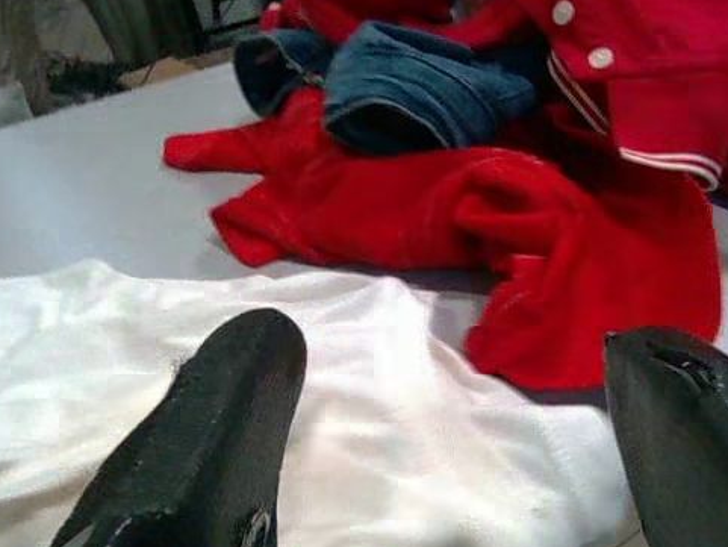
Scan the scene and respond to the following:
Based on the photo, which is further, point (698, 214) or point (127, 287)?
point (127, 287)

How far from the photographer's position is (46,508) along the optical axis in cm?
16.5

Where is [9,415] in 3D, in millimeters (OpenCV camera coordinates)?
(-131, 53, 231)

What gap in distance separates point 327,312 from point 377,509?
0.106m

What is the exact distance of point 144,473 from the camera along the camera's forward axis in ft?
0.203

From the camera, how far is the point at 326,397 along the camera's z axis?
211mm

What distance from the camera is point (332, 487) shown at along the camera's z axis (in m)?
0.185

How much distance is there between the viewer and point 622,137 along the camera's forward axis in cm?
26.0

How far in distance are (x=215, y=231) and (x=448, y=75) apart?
170mm

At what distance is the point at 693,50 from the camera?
26.3 centimetres

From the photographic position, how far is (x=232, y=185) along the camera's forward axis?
42.4 centimetres

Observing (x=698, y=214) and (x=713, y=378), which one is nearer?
(x=713, y=378)

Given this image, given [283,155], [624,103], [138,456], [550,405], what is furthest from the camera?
[283,155]

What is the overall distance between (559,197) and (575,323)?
0.180 ft

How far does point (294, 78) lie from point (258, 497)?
1.212 feet

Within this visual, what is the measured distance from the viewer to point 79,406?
9.20 inches

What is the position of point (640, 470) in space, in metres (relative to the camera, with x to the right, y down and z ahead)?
(0.040, 0.029, 0.085)

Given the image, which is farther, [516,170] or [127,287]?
[127,287]

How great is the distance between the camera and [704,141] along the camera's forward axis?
0.816 feet

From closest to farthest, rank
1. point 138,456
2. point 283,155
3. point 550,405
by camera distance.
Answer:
point 138,456, point 550,405, point 283,155

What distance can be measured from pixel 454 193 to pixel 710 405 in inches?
7.54

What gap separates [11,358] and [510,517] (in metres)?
0.217

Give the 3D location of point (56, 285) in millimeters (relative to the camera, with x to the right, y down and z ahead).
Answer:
(-160, 7, 327)
